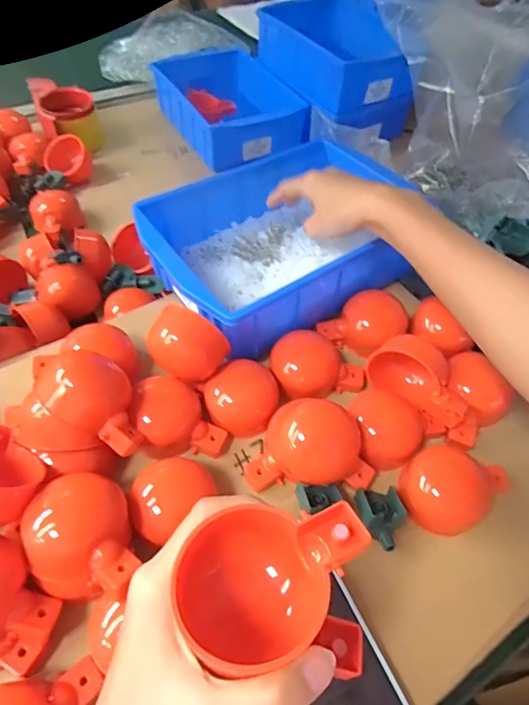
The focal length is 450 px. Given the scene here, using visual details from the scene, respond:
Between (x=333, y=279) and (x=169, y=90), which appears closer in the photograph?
(x=333, y=279)

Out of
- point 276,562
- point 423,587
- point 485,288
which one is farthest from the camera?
point 423,587

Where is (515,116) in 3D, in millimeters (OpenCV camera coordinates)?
(410, -386, 730)

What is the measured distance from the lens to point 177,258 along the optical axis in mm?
369

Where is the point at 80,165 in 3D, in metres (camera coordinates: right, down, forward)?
(-0.264, -0.269, 0.641)

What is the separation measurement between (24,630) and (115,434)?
12.2 cm

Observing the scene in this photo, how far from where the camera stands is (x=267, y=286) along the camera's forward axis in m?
0.41

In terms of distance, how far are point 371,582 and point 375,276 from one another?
0.869ft

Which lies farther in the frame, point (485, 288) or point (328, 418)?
point (328, 418)

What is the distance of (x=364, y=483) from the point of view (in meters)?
0.34

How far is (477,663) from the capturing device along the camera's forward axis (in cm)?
29.1

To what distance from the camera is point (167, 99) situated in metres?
0.75

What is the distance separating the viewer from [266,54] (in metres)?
0.75

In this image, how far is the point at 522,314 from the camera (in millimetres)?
269

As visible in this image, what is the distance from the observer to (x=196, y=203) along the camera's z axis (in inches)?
18.57

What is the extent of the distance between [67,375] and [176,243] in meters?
0.21

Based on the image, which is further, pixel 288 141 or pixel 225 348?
pixel 288 141

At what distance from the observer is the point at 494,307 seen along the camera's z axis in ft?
0.92

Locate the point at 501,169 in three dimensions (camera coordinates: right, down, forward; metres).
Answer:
(0.342, -0.264, 0.642)

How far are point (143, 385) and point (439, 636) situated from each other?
275mm

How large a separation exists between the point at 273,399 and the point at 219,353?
62mm

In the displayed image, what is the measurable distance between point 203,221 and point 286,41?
0.42 m

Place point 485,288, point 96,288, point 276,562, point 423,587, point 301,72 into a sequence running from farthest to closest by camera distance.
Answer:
point 301,72 → point 96,288 → point 423,587 → point 485,288 → point 276,562
